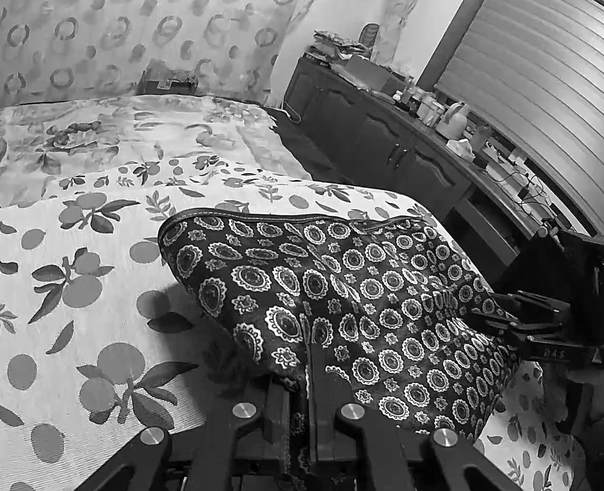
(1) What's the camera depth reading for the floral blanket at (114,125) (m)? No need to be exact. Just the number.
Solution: 0.8
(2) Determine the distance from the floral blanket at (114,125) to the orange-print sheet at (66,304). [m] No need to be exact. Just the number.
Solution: 0.9
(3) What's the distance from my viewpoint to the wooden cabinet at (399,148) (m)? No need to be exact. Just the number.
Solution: 1.4
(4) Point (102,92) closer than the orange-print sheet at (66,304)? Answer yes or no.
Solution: no
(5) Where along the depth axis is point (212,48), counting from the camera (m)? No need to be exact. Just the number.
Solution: 1.5
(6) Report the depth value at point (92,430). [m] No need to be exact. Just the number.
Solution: 0.1
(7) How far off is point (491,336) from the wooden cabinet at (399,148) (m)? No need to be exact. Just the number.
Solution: 1.3
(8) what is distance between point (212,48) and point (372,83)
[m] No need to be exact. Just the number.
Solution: 1.0
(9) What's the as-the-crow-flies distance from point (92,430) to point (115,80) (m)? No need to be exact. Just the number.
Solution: 2.0
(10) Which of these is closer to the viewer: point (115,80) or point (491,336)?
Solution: point (491,336)
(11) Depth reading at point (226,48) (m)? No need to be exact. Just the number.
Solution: 1.6
